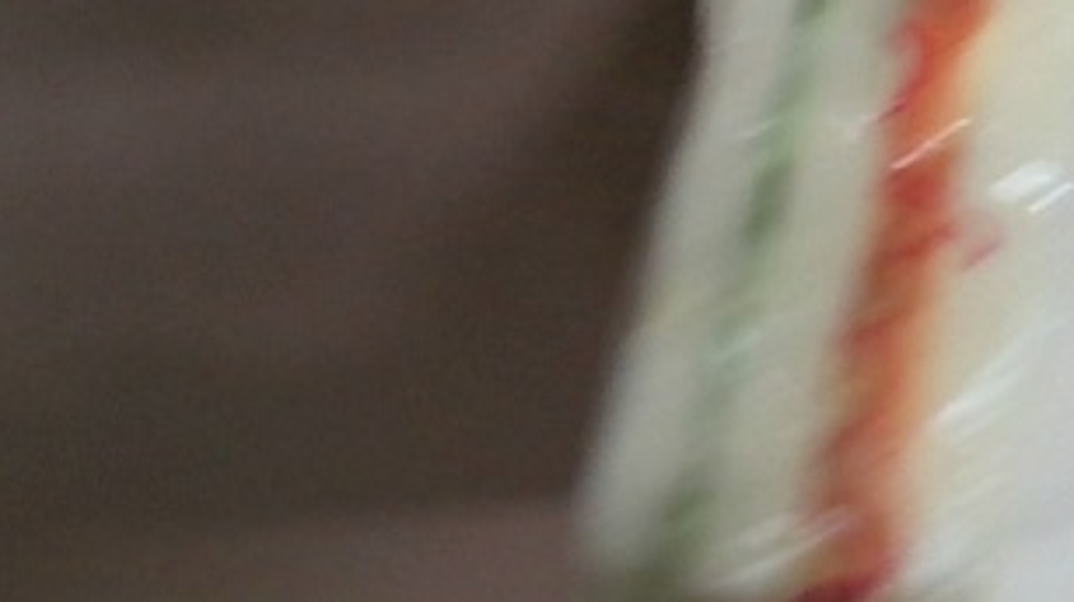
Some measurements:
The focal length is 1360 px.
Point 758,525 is 11.0 cm above the table.
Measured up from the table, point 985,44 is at 7.4 cm.
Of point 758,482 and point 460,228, point 460,228 is lower.
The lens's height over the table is 23.9 cm.
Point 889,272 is 9.3 cm above the table.
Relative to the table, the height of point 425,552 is 0.0 cm.
